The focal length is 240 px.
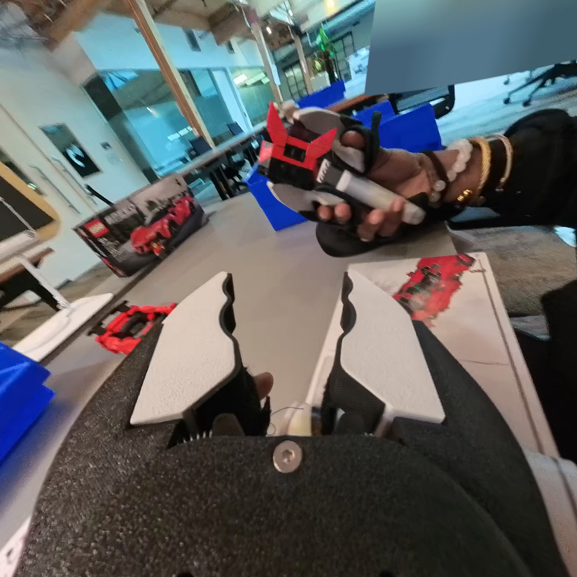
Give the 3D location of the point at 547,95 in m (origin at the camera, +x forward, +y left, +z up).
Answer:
(2.402, -2.569, 1.919)

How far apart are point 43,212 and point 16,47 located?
5.830 metres

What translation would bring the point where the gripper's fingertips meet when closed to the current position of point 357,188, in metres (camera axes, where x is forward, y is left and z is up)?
(0.089, -0.067, 0.088)

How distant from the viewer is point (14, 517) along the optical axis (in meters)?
0.190

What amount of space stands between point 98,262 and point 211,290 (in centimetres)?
545.2

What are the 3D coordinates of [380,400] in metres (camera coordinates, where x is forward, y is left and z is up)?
(0.064, -0.024, -0.030)

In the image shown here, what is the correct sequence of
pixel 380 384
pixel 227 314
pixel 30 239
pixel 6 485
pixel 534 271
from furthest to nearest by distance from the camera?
pixel 534 271
pixel 30 239
pixel 6 485
pixel 227 314
pixel 380 384

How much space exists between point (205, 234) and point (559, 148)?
61.0 cm

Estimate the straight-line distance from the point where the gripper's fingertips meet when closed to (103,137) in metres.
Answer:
6.253

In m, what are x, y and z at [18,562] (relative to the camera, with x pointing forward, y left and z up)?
(0.161, 0.180, -0.182)

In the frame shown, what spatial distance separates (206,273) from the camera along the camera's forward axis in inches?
16.70

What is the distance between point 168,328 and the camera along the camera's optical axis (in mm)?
89

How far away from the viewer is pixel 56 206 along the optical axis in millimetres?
3853

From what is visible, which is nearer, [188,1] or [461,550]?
[461,550]

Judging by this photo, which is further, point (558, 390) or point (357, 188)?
point (357, 188)

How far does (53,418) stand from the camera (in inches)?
10.53

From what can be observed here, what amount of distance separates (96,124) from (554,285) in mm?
6469

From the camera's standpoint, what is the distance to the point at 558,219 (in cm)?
26.1

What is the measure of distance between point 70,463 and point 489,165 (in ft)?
1.136

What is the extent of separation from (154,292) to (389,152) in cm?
42.3

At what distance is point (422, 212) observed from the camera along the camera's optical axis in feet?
0.749

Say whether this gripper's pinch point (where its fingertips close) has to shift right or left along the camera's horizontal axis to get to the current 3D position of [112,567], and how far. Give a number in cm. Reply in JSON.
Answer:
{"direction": "left", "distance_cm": 2.7}

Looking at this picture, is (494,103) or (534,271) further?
(494,103)

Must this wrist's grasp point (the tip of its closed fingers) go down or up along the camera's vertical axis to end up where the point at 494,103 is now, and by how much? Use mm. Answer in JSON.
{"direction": "up", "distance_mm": 2115}

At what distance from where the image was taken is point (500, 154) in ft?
0.782

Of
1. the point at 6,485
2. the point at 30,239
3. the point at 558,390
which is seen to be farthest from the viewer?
the point at 30,239

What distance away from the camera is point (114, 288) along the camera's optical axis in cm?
55.6
